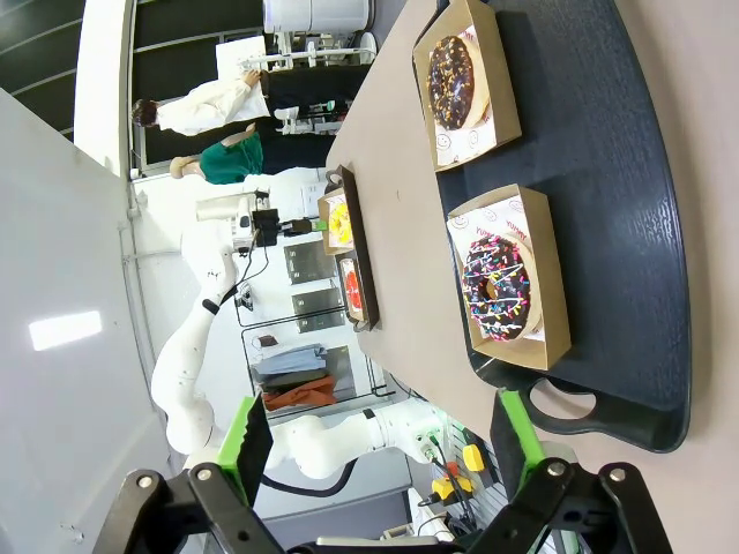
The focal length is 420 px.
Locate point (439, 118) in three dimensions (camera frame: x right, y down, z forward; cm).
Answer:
(6.3, -16.5, 38.7)

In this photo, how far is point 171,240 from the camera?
4.24 meters

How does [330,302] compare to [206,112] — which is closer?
[206,112]

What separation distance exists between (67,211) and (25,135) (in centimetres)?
78.7

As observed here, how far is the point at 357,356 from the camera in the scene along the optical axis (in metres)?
4.62

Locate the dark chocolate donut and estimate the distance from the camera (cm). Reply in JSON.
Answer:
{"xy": [450, 81], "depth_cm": 34.7}

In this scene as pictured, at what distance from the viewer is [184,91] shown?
12.778 feet

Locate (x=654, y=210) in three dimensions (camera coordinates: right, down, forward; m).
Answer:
(0.168, -0.046, 0.211)

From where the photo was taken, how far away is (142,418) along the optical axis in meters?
3.40

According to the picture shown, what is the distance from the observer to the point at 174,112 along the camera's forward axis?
2.20 metres

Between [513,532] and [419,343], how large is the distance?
0.62 metres

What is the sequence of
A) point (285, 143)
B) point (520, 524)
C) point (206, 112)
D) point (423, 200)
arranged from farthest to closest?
point (285, 143)
point (206, 112)
point (423, 200)
point (520, 524)

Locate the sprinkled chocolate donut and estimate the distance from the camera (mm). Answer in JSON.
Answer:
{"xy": [497, 289], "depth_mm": 341}

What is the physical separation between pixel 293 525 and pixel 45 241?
12.777 ft

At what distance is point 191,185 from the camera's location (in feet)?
14.16

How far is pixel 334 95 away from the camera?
2497 mm

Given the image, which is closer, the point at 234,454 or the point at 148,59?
the point at 234,454

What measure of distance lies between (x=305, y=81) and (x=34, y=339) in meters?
2.33

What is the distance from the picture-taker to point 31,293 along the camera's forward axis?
2.01m
